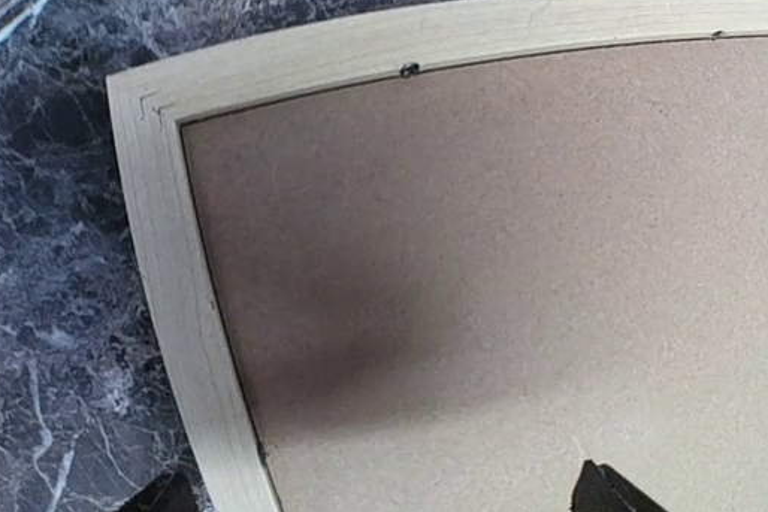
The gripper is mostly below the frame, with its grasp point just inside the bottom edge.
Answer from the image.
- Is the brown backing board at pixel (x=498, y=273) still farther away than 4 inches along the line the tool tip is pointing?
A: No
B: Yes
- A: No
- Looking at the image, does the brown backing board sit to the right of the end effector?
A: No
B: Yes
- B: Yes
